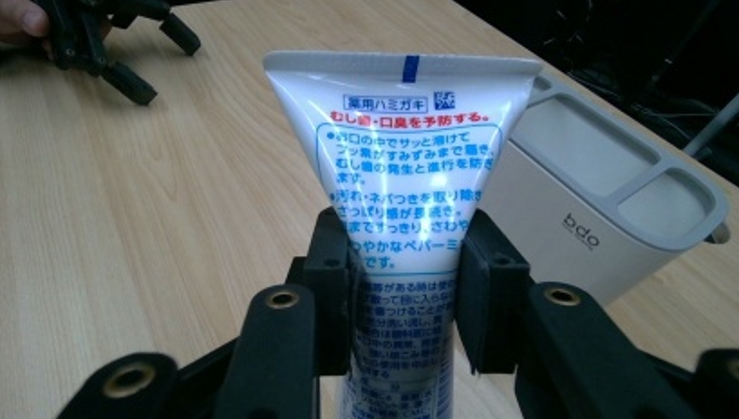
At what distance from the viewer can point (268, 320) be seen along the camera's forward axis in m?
0.062

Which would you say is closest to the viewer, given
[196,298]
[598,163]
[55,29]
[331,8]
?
[598,163]

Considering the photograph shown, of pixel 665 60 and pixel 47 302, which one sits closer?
pixel 47 302

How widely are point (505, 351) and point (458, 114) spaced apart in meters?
0.049

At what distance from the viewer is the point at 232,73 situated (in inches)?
16.40

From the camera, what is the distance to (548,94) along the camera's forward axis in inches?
10.07

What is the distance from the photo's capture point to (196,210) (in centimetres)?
29.8

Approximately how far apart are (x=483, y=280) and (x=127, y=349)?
236mm

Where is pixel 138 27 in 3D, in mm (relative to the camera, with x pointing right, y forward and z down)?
(-271, 453, -213)

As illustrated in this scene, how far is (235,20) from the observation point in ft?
1.605

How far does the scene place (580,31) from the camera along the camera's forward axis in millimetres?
1686

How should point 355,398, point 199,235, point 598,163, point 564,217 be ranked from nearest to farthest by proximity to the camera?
point 355,398
point 564,217
point 598,163
point 199,235

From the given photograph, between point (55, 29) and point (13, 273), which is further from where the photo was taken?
point (55, 29)

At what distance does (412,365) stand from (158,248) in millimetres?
245

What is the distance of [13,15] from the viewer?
12.40 inches

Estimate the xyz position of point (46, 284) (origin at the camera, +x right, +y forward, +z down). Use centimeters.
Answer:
(-20.7, 24.9, 4.8)

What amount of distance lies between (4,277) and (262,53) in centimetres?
32.0

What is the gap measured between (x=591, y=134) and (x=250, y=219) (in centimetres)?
24.3

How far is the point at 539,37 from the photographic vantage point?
151.9cm

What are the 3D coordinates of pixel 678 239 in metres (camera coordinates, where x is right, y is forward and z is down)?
(0.133, 0.169, 0.013)

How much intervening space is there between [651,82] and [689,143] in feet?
1.209

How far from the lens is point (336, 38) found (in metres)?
0.488

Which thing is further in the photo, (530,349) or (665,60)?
(665,60)
